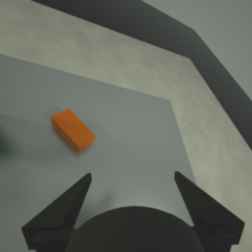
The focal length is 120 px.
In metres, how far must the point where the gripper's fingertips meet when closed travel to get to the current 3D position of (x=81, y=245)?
0.086

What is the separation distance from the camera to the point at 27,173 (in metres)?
0.183

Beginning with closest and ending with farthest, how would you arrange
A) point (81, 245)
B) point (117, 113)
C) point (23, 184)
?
1. point (81, 245)
2. point (23, 184)
3. point (117, 113)

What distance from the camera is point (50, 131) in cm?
22.2

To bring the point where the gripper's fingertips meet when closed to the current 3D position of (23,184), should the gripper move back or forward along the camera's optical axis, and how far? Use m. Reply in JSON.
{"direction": "forward", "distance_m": 0.044}

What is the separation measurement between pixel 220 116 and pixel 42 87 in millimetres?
611

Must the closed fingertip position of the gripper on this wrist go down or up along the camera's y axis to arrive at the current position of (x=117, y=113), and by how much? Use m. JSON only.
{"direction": "up", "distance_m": 0.083}

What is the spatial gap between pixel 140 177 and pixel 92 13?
8.664ft

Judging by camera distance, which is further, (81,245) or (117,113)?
(117,113)

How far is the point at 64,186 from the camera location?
7.50 inches

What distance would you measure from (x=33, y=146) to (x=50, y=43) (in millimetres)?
272

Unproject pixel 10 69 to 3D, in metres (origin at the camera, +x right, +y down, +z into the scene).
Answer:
(-0.217, -0.107, 0.251)

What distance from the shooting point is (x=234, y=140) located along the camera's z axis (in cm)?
44.0

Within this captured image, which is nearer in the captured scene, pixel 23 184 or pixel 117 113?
pixel 23 184

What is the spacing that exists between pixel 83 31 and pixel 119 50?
123 mm

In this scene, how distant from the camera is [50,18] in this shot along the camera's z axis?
0.375m

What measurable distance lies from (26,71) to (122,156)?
0.842ft

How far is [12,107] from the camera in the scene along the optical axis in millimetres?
219

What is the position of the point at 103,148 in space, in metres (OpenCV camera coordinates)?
(-0.040, 0.044, 0.241)

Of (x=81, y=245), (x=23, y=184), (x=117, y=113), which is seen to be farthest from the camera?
(x=117, y=113)

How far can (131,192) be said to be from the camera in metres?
0.219

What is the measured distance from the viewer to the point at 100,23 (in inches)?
76.70

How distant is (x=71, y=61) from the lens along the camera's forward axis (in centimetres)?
32.3

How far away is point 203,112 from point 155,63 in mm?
266

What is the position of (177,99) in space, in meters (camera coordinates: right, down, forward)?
(0.186, -0.093, 0.428)
